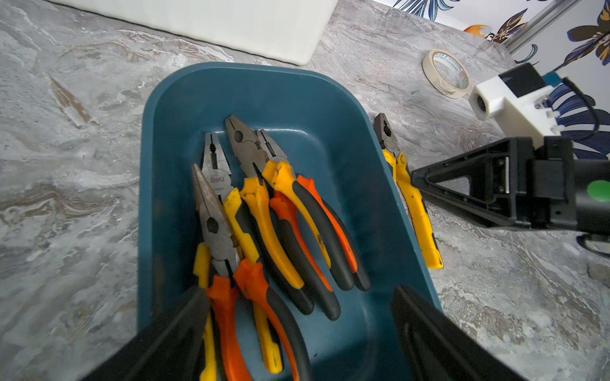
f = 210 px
A robot reported the tape roll located at (450,88) as the more distant object compared with the orange pliers located at (240,273). Was that report accurate?
Answer: Yes.
In OpenGL-style texture coordinates with v = 0 at the bottom of the image, which has the greater v, the orange pliers located at (240,273) or the tape roll located at (450,88)?
Answer: The tape roll.
Would the tape roll located at (450,88) need a longer hook than the orange pliers located at (240,273) to pull it in to the camera?
Answer: Yes.
Would lifting the tape roll located at (450,88) straight up in the picture leave it on the left side of the image?
Answer: No.
Should I advise someone starting from the tape roll located at (450,88) to search to the right in the image for the orange pliers located at (240,273)?
Answer: No.
